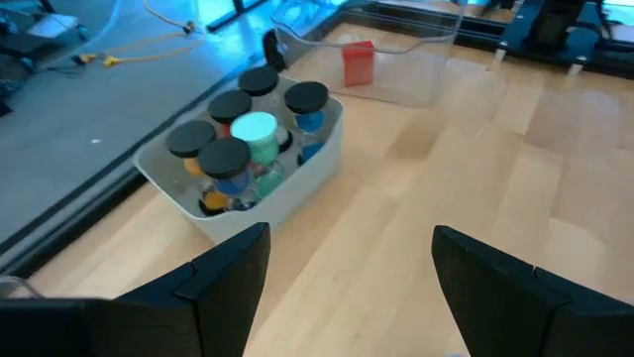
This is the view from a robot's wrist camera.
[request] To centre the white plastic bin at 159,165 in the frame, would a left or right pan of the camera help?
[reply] Left
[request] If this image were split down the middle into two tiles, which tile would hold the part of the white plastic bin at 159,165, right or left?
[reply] Left
